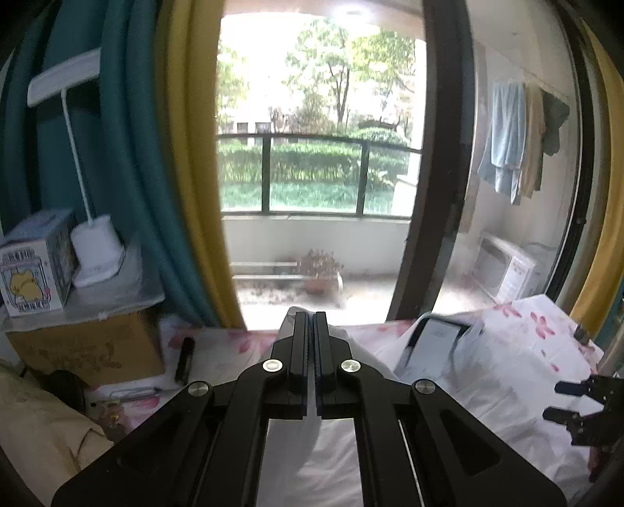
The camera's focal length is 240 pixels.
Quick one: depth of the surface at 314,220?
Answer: 1.74 meters.
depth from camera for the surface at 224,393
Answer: 0.06 meters.
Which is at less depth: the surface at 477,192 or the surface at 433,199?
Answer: The surface at 433,199.
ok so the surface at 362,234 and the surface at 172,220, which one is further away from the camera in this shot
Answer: The surface at 362,234.
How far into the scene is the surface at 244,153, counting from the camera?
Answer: 1.59 meters.
